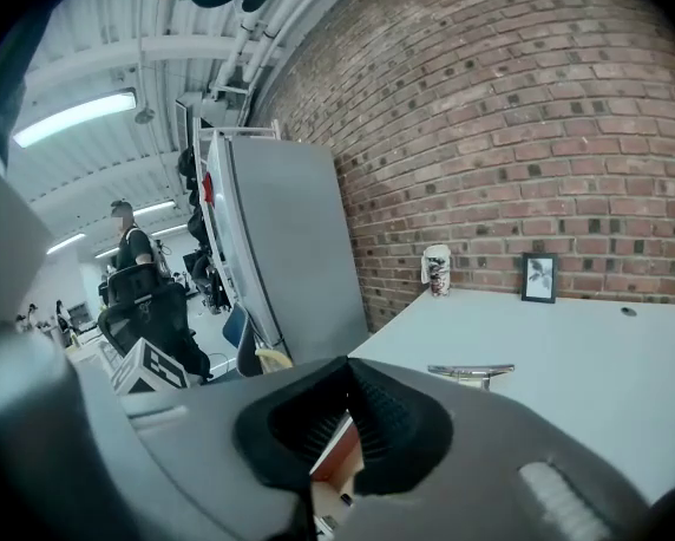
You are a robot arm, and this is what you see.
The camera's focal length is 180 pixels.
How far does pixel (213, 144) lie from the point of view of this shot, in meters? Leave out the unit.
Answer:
0.520
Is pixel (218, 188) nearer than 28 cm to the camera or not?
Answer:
no
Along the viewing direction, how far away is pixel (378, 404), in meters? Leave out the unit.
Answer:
0.072
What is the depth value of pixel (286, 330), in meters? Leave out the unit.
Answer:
0.706
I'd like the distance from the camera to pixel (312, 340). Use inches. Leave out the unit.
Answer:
31.0
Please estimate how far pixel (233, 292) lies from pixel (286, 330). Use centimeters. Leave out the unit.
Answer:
53.7
